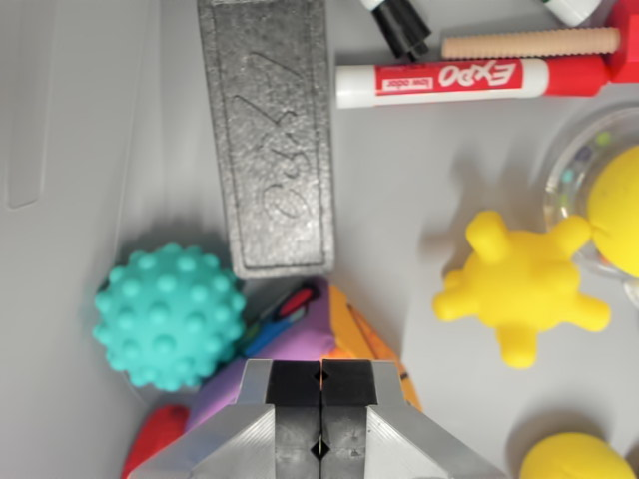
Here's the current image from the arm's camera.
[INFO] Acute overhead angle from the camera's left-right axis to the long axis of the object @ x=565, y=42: 3 degrees
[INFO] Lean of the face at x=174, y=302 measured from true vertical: 57 degrees
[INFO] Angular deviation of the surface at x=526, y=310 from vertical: 65 degrees
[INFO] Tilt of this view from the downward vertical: 18 degrees
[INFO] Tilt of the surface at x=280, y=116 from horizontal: 3 degrees
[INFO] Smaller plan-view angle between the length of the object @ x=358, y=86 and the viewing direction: 90 degrees
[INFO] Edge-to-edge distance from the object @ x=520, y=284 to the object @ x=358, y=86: 49 mm
